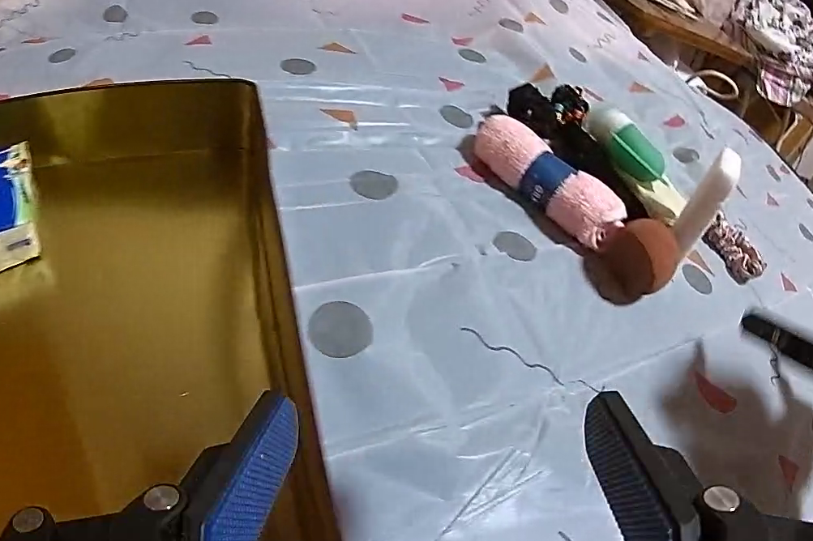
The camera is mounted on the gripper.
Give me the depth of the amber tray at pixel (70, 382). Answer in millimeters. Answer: 171mm
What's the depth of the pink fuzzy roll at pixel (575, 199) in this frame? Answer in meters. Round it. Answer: 0.32m
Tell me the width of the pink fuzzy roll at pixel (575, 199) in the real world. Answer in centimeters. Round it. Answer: 4cm
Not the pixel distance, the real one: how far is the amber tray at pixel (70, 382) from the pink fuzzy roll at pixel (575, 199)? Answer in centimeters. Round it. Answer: 31cm
